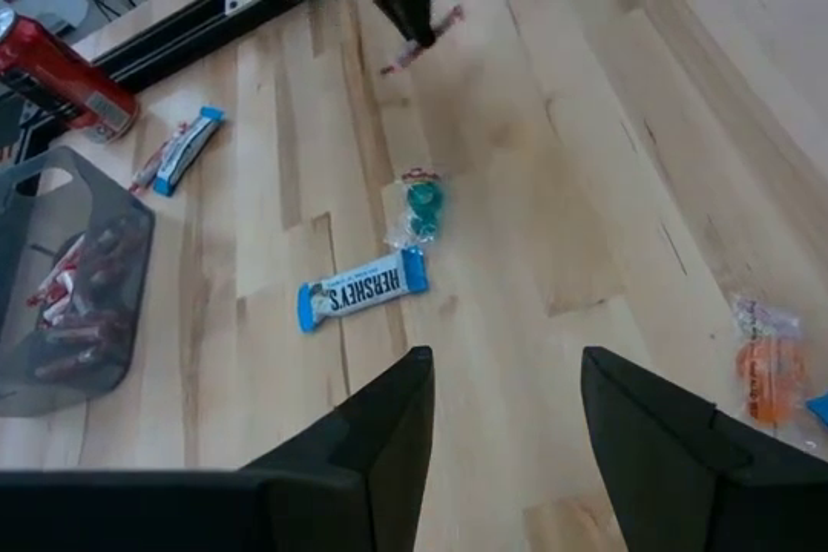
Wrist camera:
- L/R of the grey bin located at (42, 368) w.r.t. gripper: left
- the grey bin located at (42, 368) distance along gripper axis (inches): 8
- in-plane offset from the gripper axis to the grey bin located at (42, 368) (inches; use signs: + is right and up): -12, -5
